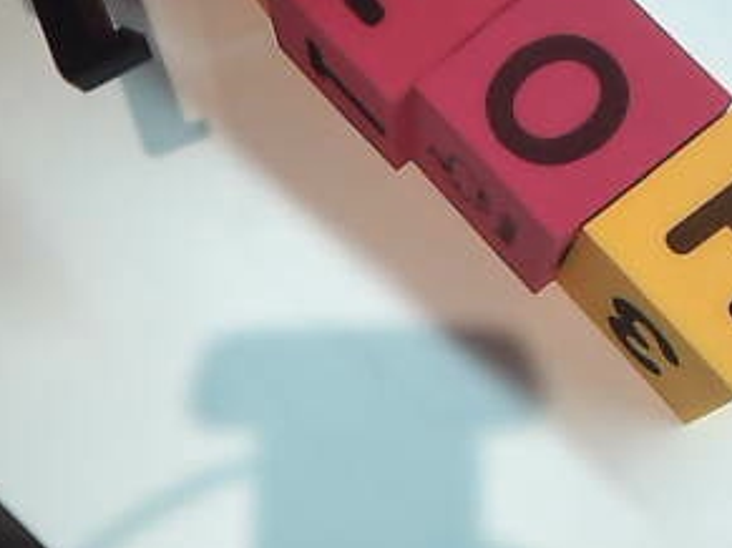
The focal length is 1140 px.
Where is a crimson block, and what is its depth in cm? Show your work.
Location: (572, 94)
Edge pixels: (458, 207), (651, 20)
Size in the image = sqrt((651 - 458)^2 + (207 - 20)^2) = 269 px
True size ≈ 6.3 cm
Distance = focal length * true size / size in the image = 1140 * 6.3 / 269 = 26.7 cm
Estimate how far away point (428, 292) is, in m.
0.307
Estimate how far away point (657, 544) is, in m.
0.288
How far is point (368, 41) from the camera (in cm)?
26.7
